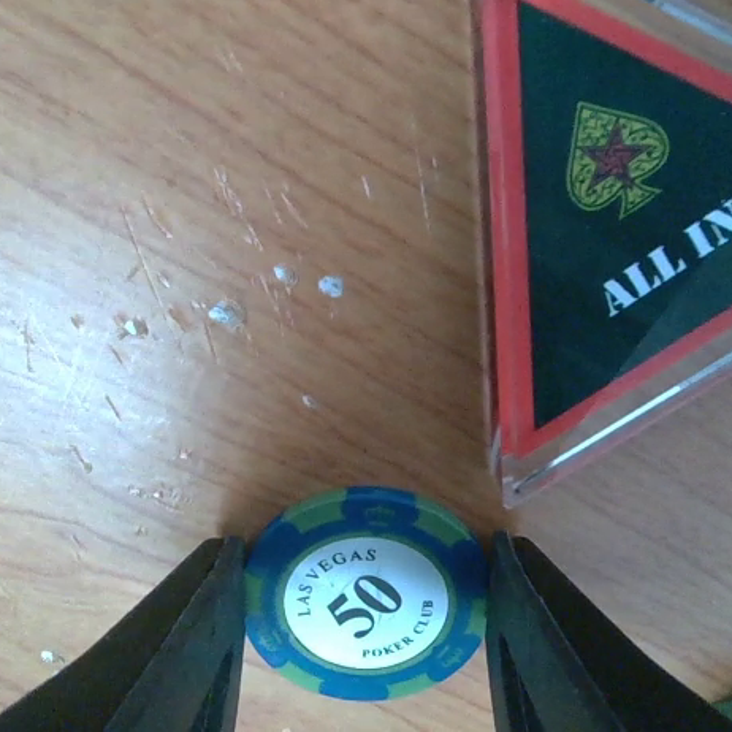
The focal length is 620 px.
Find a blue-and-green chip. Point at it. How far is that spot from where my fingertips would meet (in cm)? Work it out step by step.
Where the fingertips would meet: pixel (364, 570), depth ≈ 9.5 cm
Blue-and-green chip: pixel (365, 577), depth ≈ 9.2 cm
Ahead = object depth - fingertip depth = 9.2 - 9.5 = -0.3 cm
Right of the fingertips ≈ 0.0 cm
Down from the fingertips ≈ 0.0 cm
Distance = √(ahead² + right² + down²) = √((-0.3)² + 0.0² + 0.0²) = 0.3 cm
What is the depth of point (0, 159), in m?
0.078
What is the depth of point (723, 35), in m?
0.070
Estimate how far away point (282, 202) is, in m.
0.079
